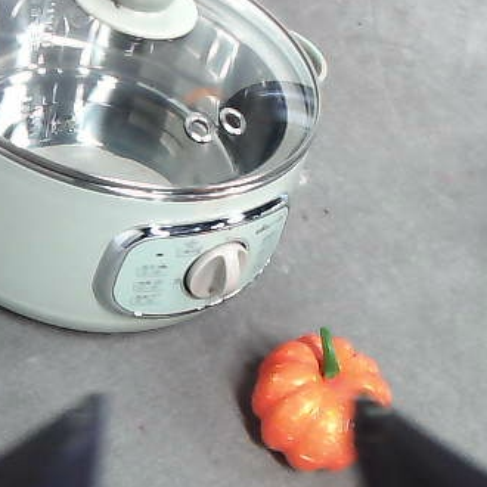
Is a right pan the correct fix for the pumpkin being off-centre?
yes
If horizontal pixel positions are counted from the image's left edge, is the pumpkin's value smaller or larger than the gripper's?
larger
